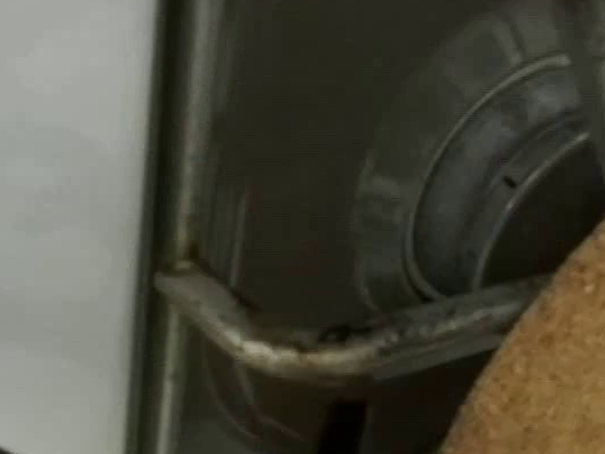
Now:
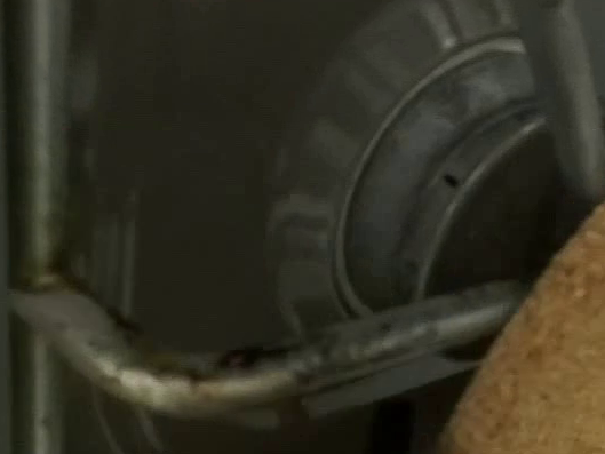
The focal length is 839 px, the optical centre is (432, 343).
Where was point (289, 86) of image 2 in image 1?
[376, 99]
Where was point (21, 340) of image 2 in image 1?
[157, 308]
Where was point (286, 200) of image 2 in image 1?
[367, 193]
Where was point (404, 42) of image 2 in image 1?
[475, 60]
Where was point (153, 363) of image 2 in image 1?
[269, 336]
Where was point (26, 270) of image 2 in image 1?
[168, 256]
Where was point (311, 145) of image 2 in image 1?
[391, 148]
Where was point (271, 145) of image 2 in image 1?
[358, 148]
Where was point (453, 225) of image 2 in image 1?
[510, 221]
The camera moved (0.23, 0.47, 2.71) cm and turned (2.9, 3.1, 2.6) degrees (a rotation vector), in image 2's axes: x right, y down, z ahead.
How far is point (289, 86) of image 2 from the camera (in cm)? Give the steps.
Match in image 1: (376, 99)
Lens distortion: small
With the camera's turn undone = (376, 99) rotated by (-2.9, -3.1, -2.6) degrees = (321, 147)
Parallax in y = 147 - 86 = 61 px
Pixels from centre = 147 - 343 = -196 px
Depth = (focal length · move down - pixels from centre · move ahead) / parallax = (839 · 0.47 - (-196) · 2.71) / 61 = (394.33 - (-531.16)) / 61 = 925.49 / 61 = 15.2 cm
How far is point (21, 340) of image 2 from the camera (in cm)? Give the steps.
Match in image 1: (157, 308)
Lens distortion: small
With the camera's turn undone = (157, 308) rotated by (-2.9, -3.1, -2.6) degrees = (106, 364)
Parallax in x = 106 - 21 = 85 px
Pixels from centre = 106 - 432 = -326 px
Depth = (focal length · move right - pixels from centre · move ahead) / parallax = (839 · 0.23 - (-326) · 2.71) / 85 = (192.97 - (-883.46)) / 85 = 1076.43 / 85 = 12.7 cm
